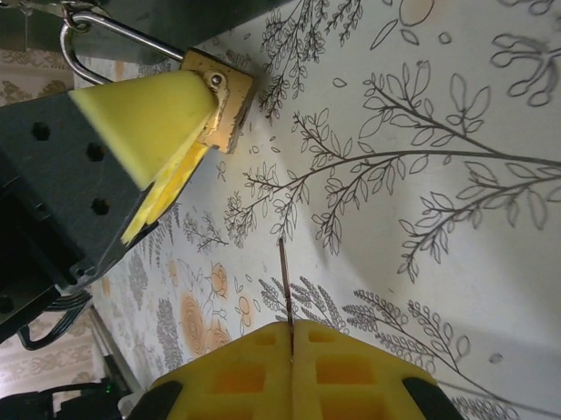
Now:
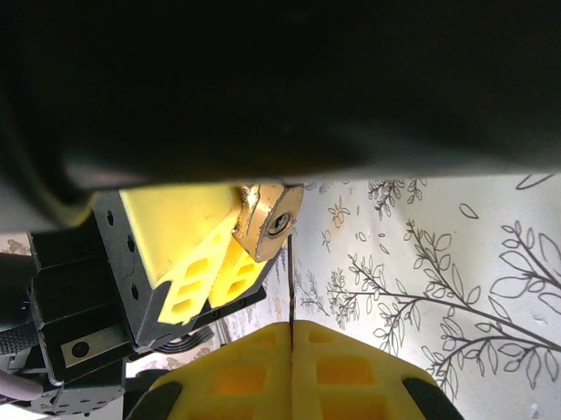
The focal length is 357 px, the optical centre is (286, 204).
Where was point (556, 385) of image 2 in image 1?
[405, 182]
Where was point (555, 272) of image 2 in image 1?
[398, 98]
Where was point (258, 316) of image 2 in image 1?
[150, 295]
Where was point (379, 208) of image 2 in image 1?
[269, 115]
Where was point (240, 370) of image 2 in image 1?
moved
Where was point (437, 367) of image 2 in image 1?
[325, 226]
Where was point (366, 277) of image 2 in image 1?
[261, 184]
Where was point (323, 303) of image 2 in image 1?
[221, 234]
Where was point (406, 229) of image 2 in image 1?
[293, 122]
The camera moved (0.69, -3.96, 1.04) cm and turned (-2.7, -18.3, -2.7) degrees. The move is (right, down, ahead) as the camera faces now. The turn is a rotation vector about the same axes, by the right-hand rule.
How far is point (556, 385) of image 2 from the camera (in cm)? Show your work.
Same point in image 1: (405, 182)
Lens distortion: small
With the camera's turn undone = (405, 182) rotated by (2.7, 18.3, 2.7) degrees = (555, 169)
Disparity in y = 169 - 385 = -216 px
Pixels from centre = 169 - 204 = -35 px
Depth = (focal length × move down - pixels from centre × move ahead) / disparity = (357 × (-3.96) - (-35) × 1.04) / (-216) = (-1413.72 - (-36.4)) / (-216) = -1377.32 / (-216) = 6.4 cm
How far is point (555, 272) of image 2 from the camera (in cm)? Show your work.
Same point in image 1: (398, 98)
Lens distortion: small
With the camera's turn undone = (398, 98) rotated by (2.7, 18.3, 2.7) degrees = (553, 68)
Disparity in y = 68 - 272 = -204 px
Pixels from centre = 68 - 204 = -136 px
Depth = (focal length × move down - pixels from centre × move ahead) / disparity = (357 × (-3.96) - (-136) × 1.04) / (-204) = (-1413.72 - (-141.44)) / (-204) = -1272.28 / (-204) = 6.2 cm
